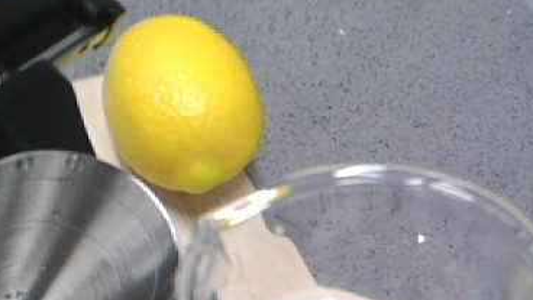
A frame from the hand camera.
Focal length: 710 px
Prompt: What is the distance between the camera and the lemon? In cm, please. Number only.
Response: 28.1

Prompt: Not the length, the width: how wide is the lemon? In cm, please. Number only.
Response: 6.2

